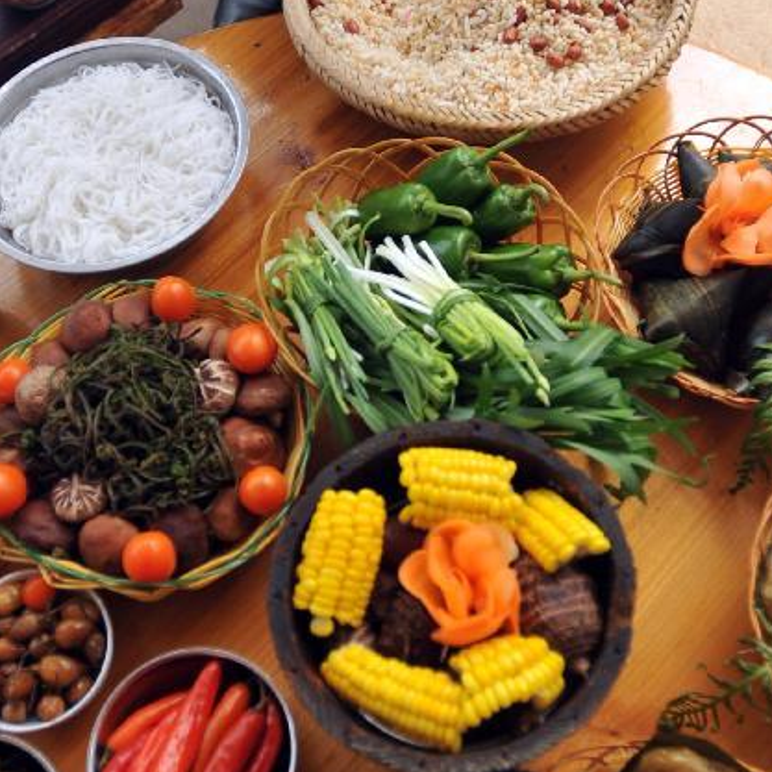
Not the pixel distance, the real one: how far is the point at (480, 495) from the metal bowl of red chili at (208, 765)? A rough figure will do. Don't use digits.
nine inches
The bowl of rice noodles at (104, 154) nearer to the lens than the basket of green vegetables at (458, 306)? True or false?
false
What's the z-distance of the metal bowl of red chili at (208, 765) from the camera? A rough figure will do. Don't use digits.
twenty-nine inches
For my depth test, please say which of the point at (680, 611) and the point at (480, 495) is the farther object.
the point at (680, 611)
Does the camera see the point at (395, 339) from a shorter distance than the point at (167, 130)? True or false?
true
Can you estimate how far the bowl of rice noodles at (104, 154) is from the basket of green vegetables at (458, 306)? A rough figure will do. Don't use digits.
thirteen inches
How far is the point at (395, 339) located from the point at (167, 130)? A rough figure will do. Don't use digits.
twelve inches
